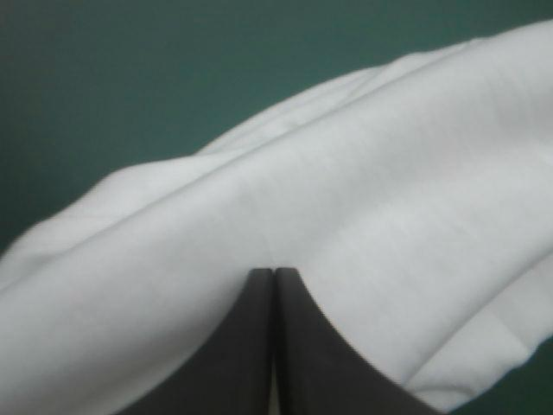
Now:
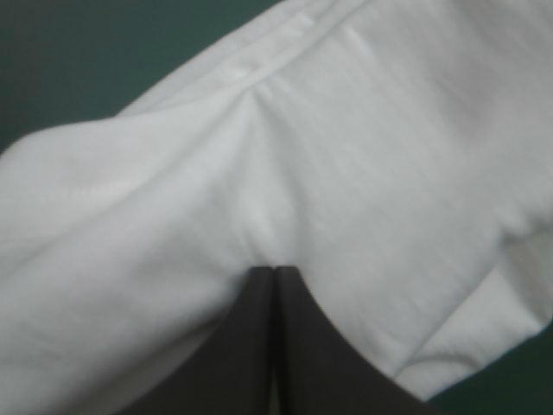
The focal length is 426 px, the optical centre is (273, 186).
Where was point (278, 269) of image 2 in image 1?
on the gripper
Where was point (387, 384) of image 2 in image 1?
on the gripper
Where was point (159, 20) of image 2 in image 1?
[219, 105]
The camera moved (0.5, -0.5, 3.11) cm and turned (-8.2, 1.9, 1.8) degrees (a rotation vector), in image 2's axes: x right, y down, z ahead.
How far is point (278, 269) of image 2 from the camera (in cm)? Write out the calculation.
Match in image 1: it moves with the camera, so can't triangulate
Depth by eye ~ 11.5 cm
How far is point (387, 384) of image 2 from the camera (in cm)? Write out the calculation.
Match in image 1: it moves with the camera, so can't triangulate
Depth by eye ~ 6.6 cm
